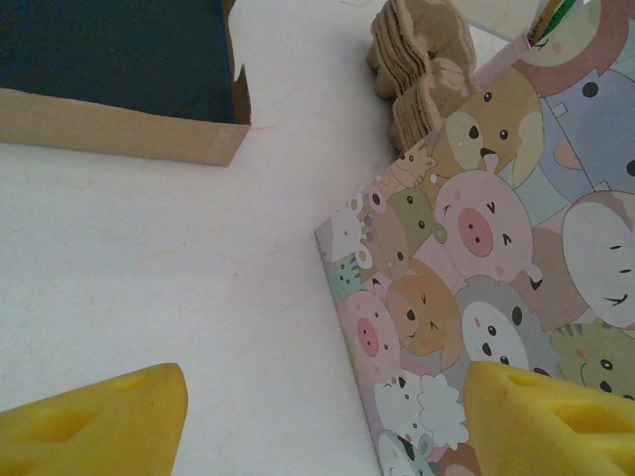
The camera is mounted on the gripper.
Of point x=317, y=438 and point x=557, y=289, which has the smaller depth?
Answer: point x=557, y=289
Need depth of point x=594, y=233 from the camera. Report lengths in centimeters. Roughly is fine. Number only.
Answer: 16
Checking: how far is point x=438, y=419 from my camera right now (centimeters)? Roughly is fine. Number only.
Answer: 24
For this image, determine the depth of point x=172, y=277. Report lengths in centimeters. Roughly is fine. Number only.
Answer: 27
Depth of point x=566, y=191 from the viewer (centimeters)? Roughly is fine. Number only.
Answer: 16
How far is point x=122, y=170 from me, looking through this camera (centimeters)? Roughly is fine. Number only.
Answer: 28
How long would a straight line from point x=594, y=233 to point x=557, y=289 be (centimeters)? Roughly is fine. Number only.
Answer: 3
